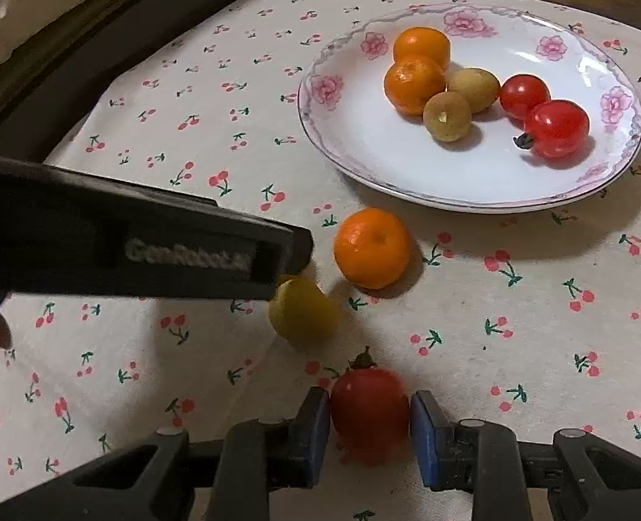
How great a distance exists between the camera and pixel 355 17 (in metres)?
0.346

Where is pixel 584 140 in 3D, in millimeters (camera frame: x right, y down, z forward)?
(138, -67, 211)

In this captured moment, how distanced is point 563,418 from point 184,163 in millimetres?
249

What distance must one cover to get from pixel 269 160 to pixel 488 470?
8.59 inches

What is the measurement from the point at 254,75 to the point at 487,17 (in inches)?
6.61

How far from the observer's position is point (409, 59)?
23.5 centimetres

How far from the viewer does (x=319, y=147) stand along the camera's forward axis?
0.210 m

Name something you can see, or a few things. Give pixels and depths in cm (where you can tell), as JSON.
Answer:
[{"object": "white flowered plate", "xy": [363, 153]}, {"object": "cherry tomato", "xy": [368, 410], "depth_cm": 13.2}, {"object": "loose tangerine", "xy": [373, 247], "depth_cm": 19.0}]

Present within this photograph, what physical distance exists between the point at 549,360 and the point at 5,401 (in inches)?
11.19

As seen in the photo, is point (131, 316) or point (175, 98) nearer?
point (131, 316)

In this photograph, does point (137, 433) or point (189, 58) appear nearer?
point (137, 433)

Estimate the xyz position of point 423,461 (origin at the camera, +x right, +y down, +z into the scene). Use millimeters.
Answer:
(25, 49, 103)

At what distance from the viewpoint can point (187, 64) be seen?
34.4cm

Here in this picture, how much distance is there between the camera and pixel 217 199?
255 mm

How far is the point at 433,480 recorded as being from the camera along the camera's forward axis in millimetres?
93

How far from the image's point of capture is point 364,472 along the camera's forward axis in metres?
0.163

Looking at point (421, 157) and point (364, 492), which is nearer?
point (364, 492)

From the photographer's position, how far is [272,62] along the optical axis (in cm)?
32.3
